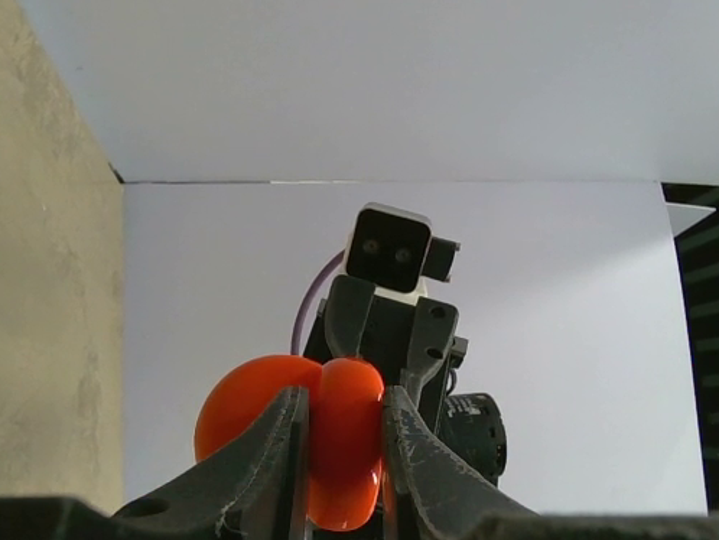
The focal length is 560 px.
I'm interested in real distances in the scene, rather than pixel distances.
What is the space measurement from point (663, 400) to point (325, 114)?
0.724 m

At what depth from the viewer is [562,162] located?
91.8cm

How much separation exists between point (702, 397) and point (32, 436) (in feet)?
8.342

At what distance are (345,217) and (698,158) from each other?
1.986ft

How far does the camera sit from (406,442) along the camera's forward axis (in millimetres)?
96

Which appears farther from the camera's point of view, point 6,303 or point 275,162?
point 275,162

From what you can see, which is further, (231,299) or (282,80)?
(231,299)

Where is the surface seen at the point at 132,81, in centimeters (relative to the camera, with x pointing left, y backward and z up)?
(24.6, -62.3, 20.3)

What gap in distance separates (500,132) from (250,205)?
1.270 ft

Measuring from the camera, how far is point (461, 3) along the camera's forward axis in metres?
0.557

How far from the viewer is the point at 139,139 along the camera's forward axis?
2.421 ft

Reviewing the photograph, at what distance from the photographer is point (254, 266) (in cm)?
84.5

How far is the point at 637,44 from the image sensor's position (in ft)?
2.084

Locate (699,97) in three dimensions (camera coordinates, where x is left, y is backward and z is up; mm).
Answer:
(-457, -748, 232)

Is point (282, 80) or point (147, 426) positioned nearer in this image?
point (282, 80)

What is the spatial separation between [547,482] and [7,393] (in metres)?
0.741

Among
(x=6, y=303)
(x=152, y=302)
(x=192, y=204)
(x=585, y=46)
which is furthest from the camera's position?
(x=192, y=204)

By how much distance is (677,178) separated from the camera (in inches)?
40.00

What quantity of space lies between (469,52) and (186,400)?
0.570m

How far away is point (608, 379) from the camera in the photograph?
910mm

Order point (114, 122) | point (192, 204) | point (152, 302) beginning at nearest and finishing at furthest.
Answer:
point (114, 122) → point (152, 302) → point (192, 204)

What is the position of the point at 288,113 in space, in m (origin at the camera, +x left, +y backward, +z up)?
(0.089, -0.716, 0.195)

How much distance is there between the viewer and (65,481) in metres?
0.504
